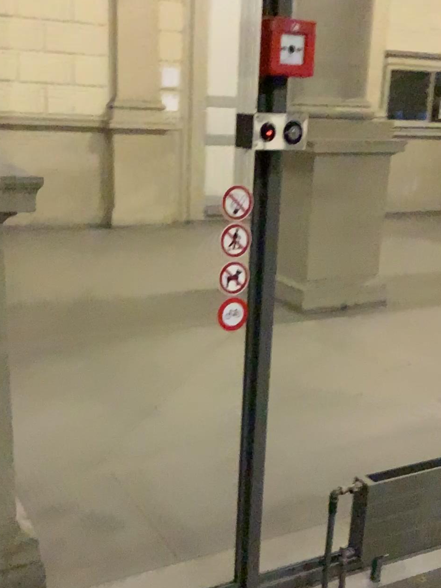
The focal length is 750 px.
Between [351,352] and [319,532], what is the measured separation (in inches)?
88.2

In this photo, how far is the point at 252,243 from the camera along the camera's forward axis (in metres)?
2.09

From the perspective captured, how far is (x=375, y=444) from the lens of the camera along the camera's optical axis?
3.51 m

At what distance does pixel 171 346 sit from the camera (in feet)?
15.9

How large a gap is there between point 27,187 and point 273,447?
6.10 feet

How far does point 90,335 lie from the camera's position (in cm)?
498

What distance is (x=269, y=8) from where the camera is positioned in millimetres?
1917

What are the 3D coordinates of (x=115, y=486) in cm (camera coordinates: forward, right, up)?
(307, -44, -80)

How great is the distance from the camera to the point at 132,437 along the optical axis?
11.6 feet

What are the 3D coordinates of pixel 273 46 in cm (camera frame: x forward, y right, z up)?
(193, 13, 62)

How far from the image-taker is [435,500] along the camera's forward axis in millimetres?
2511

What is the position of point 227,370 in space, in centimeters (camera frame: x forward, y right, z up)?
(446, 4, -46)

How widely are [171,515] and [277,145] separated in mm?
1580

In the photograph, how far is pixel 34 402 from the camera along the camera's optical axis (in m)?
3.88

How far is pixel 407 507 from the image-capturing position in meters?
2.46
